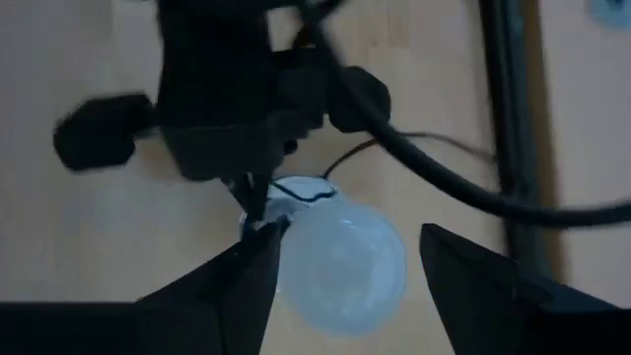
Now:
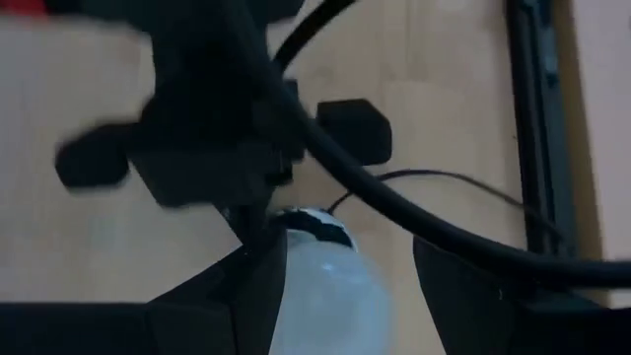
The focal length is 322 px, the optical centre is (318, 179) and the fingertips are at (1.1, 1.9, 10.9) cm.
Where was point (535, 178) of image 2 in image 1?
[505, 134]
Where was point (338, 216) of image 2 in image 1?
[332, 180]
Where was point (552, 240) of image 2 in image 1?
[521, 188]
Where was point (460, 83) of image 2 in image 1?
[438, 46]
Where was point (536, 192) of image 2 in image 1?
[506, 147]
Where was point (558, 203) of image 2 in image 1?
[525, 156]
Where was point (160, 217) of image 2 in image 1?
[161, 191]
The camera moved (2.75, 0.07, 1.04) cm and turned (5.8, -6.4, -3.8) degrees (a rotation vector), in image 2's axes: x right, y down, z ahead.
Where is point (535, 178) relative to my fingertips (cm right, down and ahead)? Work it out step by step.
In image 1: (505, 134)
Lens distortion: small
Corrected for the turn = (505, 134) rotated by (-5.8, 6.4, 3.8) degrees = (557, 179)
Shift in x = 557 - 535 = 22 px
Pixels from centre = 557 - 318 = 239 px
Depth = (focal length * move right - pixels from centre * move ahead) / shift = (322 * 2.75 - 239 * 1.04) / 22 = (885.5 - 248.56) / 22 = 636.94 / 22 = 29.0 cm
Right of the camera ≈ 19.8 cm
Down from the camera ≈ 0.0 cm
From the fingertips = (right, down, depth) - fingertips = (19.8, 0.0, 29.0) - (1.1, 1.9, 10.9) = (18.7, -1.9, 18.1) cm
If I closed now, would that point be between the fingertips? no
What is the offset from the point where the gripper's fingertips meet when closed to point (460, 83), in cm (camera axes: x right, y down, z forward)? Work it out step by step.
In image 1: (438, 46)
Lens distortion: small
Corrected for the turn = (438, 46) rotated by (-5.8, 6.4, 3.8) degrees = (484, 87)
Shift in x = 484 - 460 = 24 px
Pixels from centre = 484 - 318 = 166 px
Depth = (focal length * move right - pixels from centre * move ahead) / shift = (322 * 2.75 - 166 * 1.04) / 24 = (885.5 - 172.64) / 24 = 712.86 / 24 = 29.7 cm
Right of the camera ≈ 13.3 cm
Down from the camera ≈ -8.9 cm
From the fingertips = (right, down, depth) - fingertips = (13.3, -8.9, 29.7) - (1.1, 1.9, 10.9) = (12.2, -10.8, 18.8) cm
If I closed now, would that point be between the fingertips? no
